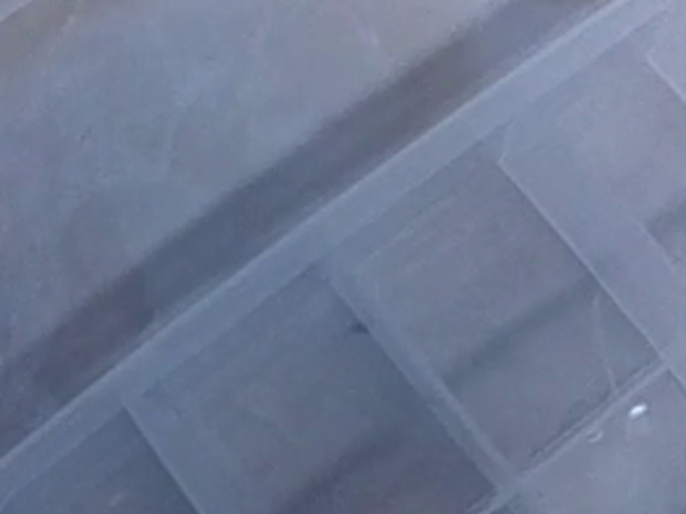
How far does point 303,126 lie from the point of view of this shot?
11.8 cm
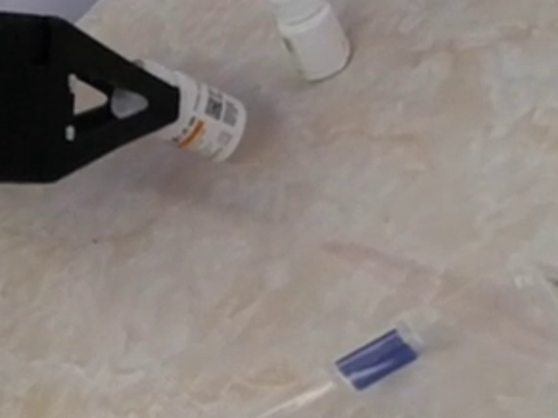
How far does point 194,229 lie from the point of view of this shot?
47.6 cm
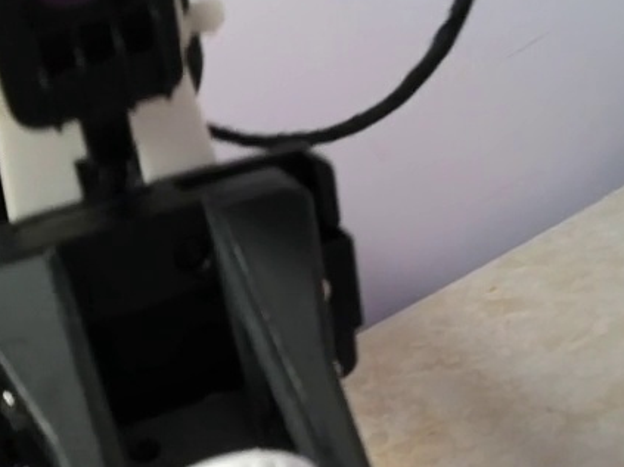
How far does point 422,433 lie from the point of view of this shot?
57.2 cm
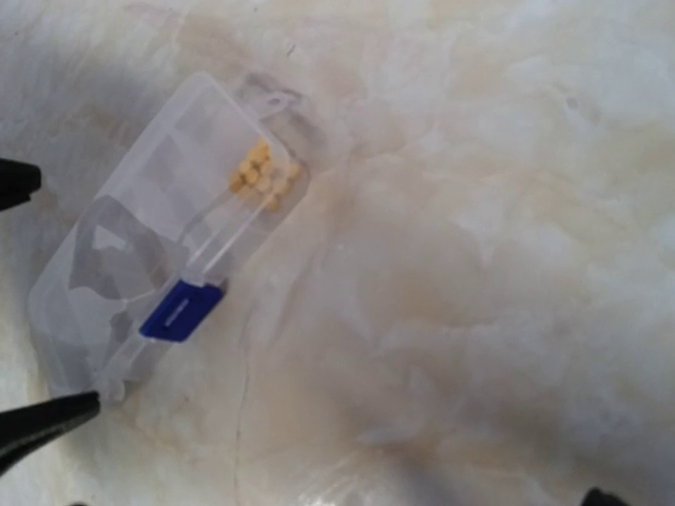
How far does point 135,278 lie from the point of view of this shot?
20.9 cm
